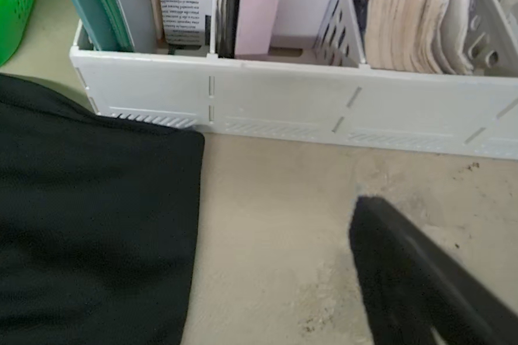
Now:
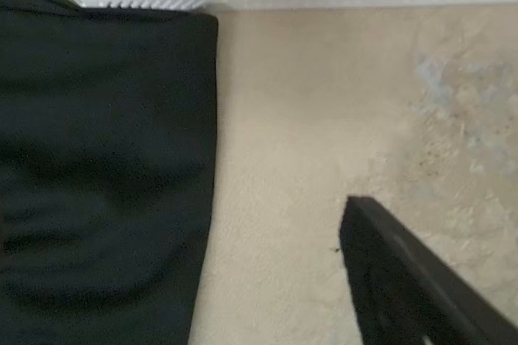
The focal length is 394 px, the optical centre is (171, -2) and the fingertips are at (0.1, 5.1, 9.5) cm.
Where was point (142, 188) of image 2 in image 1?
[127, 278]
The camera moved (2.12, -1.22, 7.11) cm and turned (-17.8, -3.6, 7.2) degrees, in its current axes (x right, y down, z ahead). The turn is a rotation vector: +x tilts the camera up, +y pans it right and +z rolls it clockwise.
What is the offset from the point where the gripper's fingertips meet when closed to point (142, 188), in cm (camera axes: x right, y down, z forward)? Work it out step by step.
Same point in image 1: (127, 278)
Lens distortion: small, but non-square pixels can throw off triangulation
Depth by eye: about 19.9 cm
Right of the camera: about -1.5 cm
Down from the camera: about 8.9 cm
Offset = (right, down, depth) - fingertips = (-1.5, 8.9, 19.9) - (0.1, 5.1, 9.5) = (-1.6, 3.8, 10.4) cm
Would the fingertips close on that exact spot? no
